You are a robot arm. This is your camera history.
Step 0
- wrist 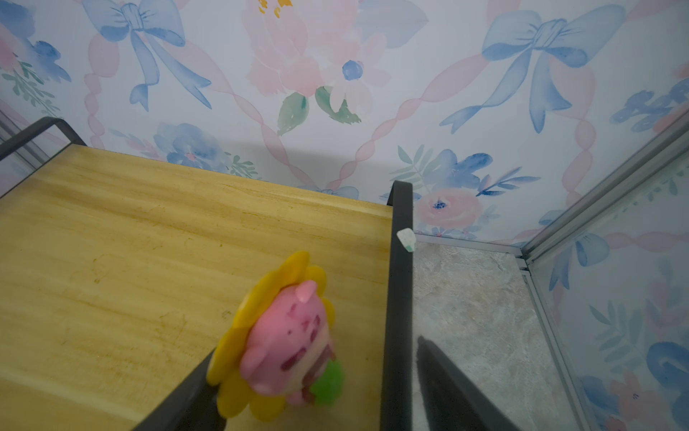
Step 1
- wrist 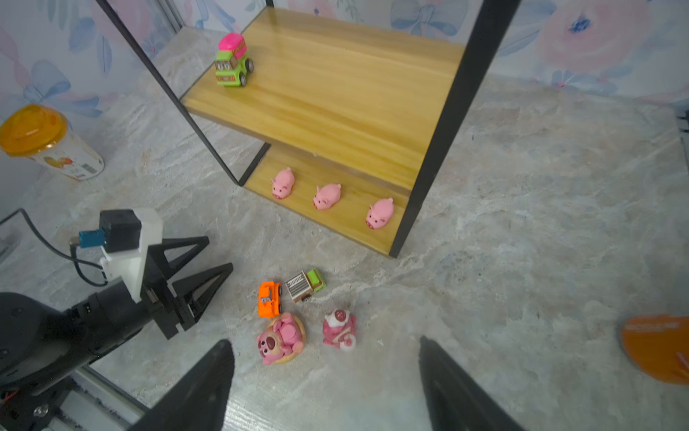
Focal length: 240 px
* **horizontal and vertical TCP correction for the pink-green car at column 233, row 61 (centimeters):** 9.8 to the left; 10.9 up
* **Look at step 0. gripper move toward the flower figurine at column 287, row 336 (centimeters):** 1.2 to the left; 1.6 up; 0.5 back
